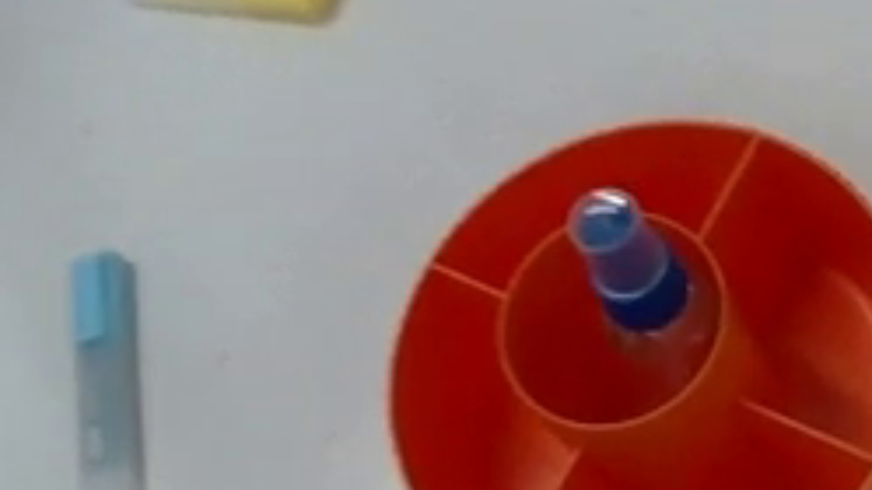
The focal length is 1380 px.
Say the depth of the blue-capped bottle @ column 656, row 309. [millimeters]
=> about 343 millimeters
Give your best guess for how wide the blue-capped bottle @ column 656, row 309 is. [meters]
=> about 0.023 meters
